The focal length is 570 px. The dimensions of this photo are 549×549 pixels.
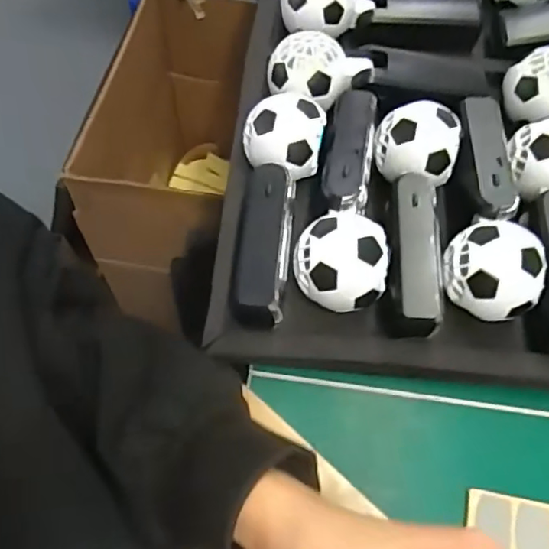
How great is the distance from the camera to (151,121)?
1.124 m

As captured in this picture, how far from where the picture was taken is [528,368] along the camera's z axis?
1.206 feet

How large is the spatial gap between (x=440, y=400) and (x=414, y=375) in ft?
0.074

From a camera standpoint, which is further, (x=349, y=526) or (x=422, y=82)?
(x=422, y=82)

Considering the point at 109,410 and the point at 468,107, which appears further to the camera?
the point at 468,107

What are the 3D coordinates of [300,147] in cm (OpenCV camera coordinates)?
(1.8, -8.9, 40.1)

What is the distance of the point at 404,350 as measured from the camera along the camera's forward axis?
0.366 m

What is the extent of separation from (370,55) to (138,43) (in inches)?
26.64

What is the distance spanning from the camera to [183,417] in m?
0.264

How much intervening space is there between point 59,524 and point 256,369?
171 millimetres

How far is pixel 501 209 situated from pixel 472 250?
0.148ft

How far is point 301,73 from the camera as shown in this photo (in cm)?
43.9

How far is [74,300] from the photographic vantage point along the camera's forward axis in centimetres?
31.9

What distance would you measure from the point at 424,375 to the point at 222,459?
18.1 cm

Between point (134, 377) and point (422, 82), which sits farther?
point (422, 82)

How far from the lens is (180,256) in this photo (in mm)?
799

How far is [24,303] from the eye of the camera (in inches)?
10.11

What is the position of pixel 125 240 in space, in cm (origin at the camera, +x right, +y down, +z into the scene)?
(-20.4, -4.6, 77.8)

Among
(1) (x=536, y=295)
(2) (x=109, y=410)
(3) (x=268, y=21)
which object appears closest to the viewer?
(2) (x=109, y=410)

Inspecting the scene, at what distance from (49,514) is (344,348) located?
198mm

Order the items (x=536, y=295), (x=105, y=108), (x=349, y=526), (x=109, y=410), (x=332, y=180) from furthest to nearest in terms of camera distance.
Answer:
(x=105, y=108) → (x=332, y=180) → (x=536, y=295) → (x=109, y=410) → (x=349, y=526)

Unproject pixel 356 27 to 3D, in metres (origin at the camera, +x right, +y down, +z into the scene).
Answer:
(0.072, -0.217, 0.503)

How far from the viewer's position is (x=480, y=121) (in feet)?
1.404
